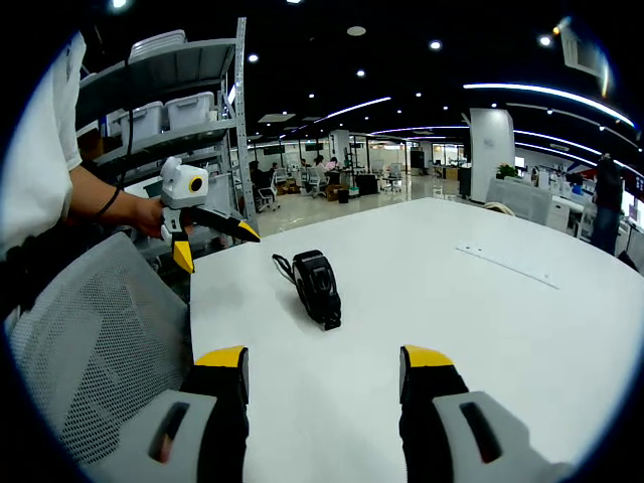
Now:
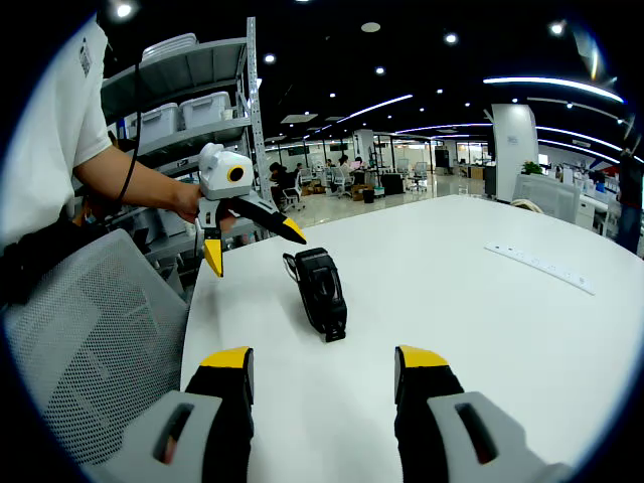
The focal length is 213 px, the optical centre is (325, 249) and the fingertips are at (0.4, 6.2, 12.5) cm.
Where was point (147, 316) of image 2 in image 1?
[149, 316]
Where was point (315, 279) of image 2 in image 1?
[315, 276]
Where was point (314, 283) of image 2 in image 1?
[314, 280]
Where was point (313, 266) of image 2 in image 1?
[313, 266]
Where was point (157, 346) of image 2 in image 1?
[165, 344]
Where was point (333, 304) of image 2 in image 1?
[330, 297]
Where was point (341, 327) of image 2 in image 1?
[337, 317]
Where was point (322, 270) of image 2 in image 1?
[321, 269]
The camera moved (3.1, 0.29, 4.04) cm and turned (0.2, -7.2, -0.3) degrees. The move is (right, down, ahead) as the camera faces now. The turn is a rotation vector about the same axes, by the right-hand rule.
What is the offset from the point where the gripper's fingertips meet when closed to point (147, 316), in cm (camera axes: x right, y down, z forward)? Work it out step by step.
Match in image 1: (149, 316)
Lens distortion: too large to triangulate
Estimated depth ≈ 20.3 cm
Right of the camera ≈ -24.2 cm
Down from the camera ≈ 9.1 cm
From the fingertips = (right, down, depth) - fingertips = (-24.2, 9.1, 20.3) - (0.4, 6.2, 12.5) = (-24.6, 2.9, 7.8) cm
Between the fingers? no
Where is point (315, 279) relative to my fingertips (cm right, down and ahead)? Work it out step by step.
Match in image 1: (315, 276)
Lens distortion: small
Corrected for the turn = (315, 276) rotated by (-0.2, 7.2, 0.3) degrees = (342, 277)
Disparity in x = 342 - 315 = 27 px
Pixels from centre = 342 - 325 = 17 px
Depth = (focal length * move right - pixels from centre * move ahead) / disparity = (213 * 3.1 - 17 * 4.04) / 27 = (660.3 - 68.68) / 27 = 591.62 / 27 = 21.9 cm
Right of the camera = (x - centre x) * depth / focal length = (315 - 325) * 21.9 / 213 = -1.0 cm
Down from the camera = (y - centre y) * depth / focal length = (279 - 249) * 21.9 / 213 = 3.1 cm
From the fingertips = (right, down, depth) - fingertips = (-1.0, 3.1, 21.9) - (0.4, 6.2, 12.5) = (-1.4, -3.1, 9.4) cm
Between the fingers? no
